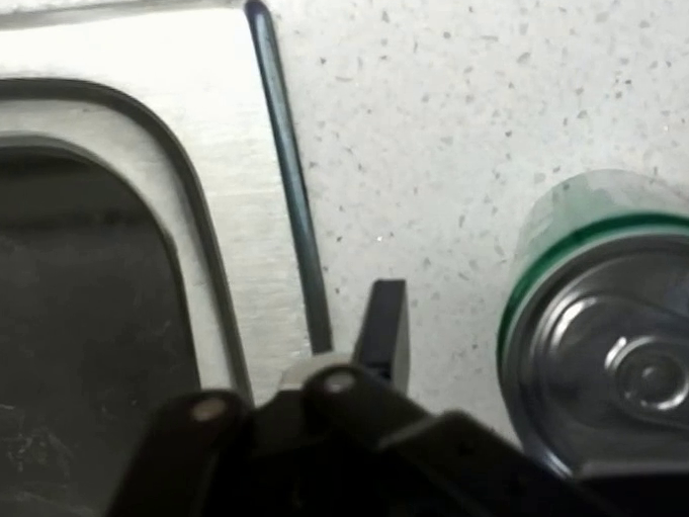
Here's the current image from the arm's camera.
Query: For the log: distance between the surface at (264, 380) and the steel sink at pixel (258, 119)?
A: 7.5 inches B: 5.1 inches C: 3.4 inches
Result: C
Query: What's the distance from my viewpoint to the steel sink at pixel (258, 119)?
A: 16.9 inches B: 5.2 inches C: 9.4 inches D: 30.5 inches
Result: C
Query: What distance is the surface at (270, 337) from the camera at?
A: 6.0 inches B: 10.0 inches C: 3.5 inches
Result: B
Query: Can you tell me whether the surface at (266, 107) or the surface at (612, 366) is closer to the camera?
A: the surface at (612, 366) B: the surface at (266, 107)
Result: A
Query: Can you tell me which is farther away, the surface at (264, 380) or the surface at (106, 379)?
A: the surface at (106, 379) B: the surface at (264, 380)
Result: A
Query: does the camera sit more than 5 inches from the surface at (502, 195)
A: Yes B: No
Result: A
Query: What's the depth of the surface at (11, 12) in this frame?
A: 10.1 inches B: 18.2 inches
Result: A
